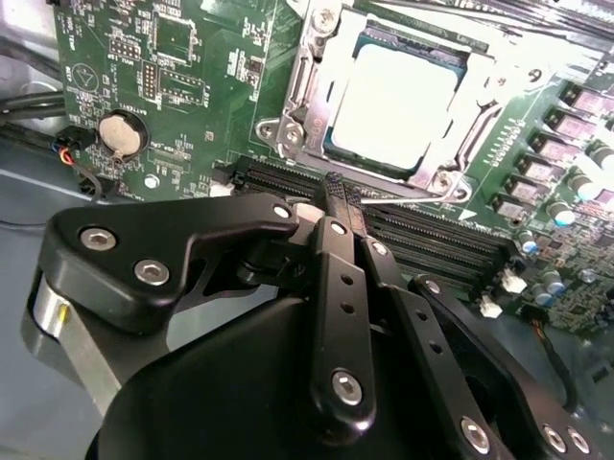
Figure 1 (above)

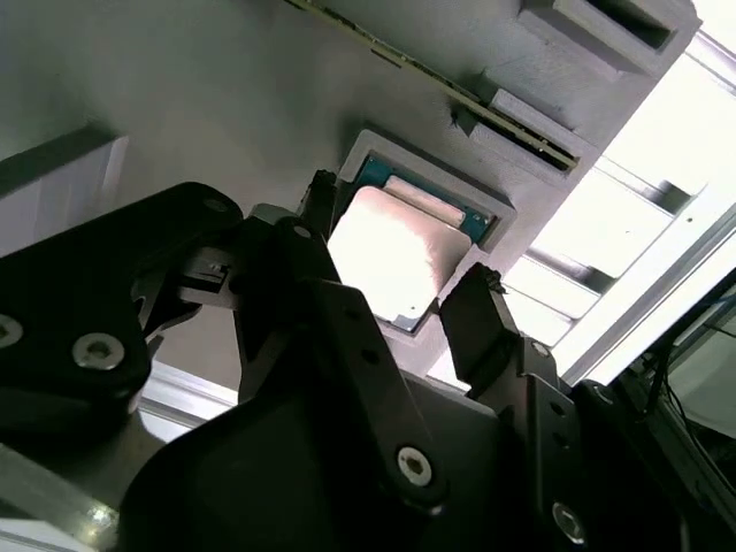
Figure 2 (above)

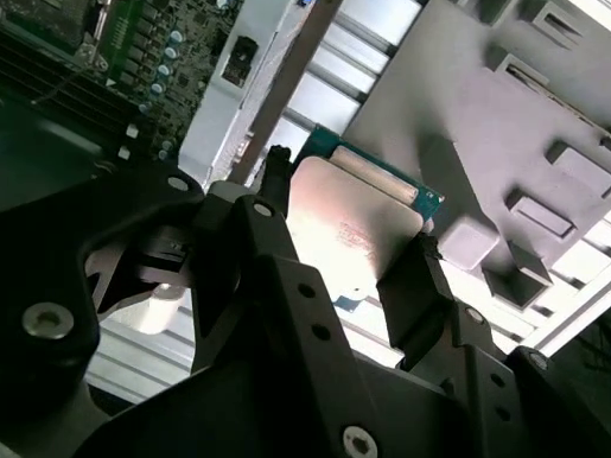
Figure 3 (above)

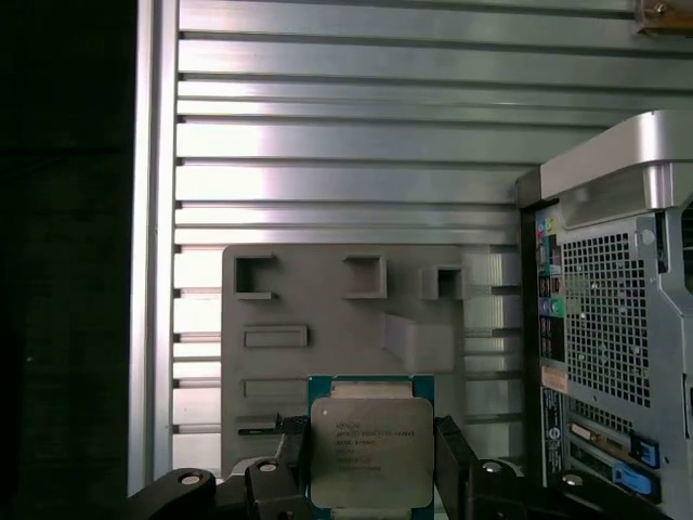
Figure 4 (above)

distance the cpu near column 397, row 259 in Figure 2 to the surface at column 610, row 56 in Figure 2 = 0.084 meters
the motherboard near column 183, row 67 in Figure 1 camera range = 0.160 meters
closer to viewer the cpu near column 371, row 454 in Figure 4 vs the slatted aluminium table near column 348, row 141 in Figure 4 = the cpu
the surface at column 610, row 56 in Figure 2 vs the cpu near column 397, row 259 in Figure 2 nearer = the surface at column 610, row 56 in Figure 2
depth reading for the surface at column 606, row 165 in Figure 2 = 0.159 meters
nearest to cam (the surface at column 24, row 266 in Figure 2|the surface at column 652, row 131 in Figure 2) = the surface at column 24, row 266 in Figure 2
